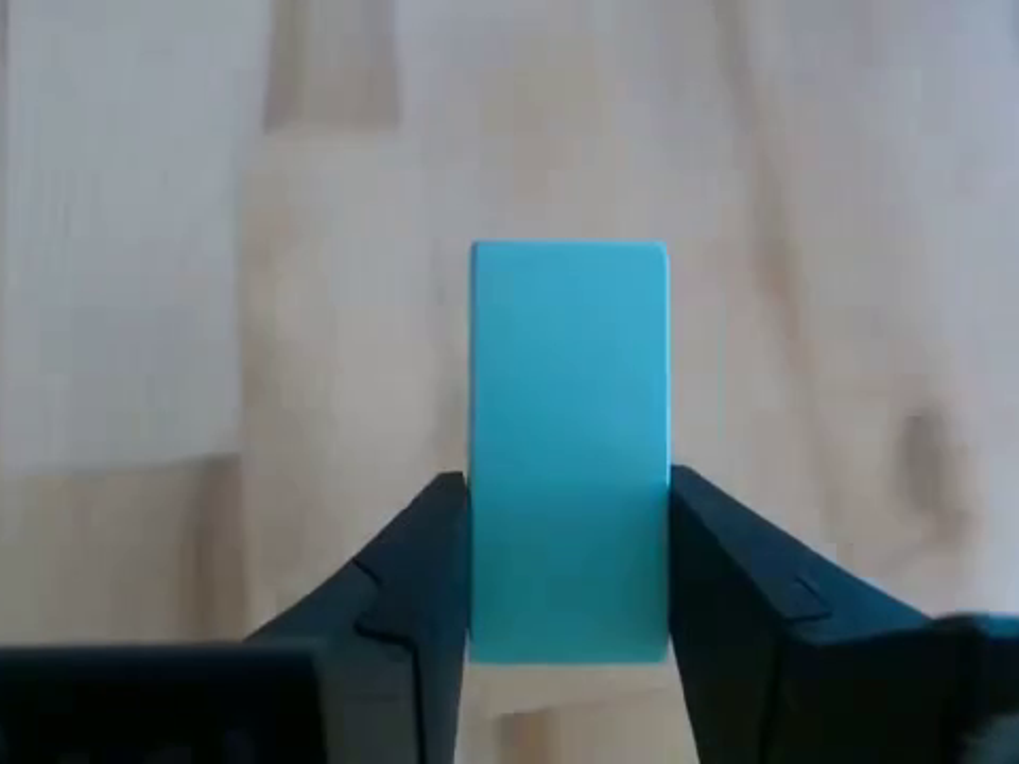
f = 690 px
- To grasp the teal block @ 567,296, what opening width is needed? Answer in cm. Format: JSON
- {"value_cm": 2.7}
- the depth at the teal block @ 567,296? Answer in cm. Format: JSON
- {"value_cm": 9.6}
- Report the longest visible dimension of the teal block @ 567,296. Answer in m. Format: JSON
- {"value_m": 0.057}
